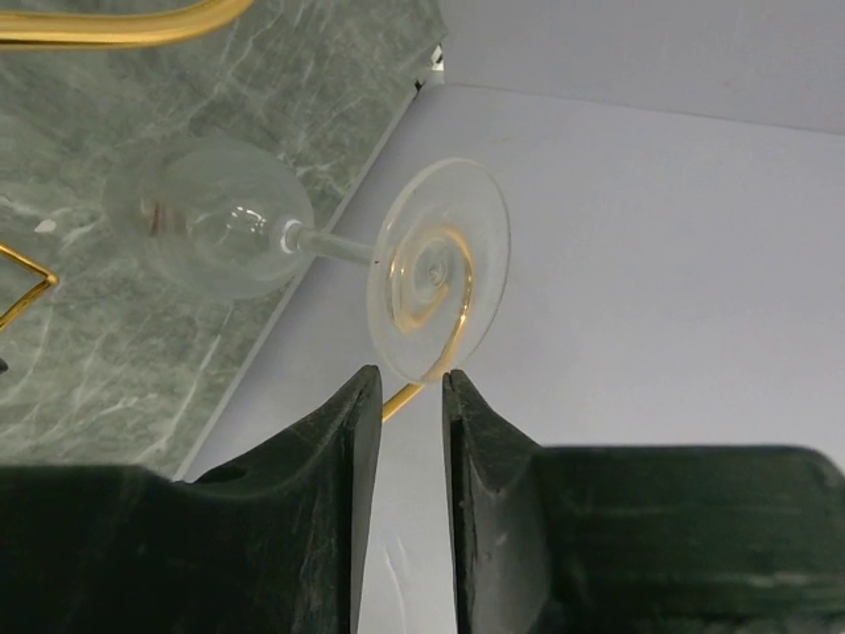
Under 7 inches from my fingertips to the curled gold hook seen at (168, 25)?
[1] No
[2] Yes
[2] Yes
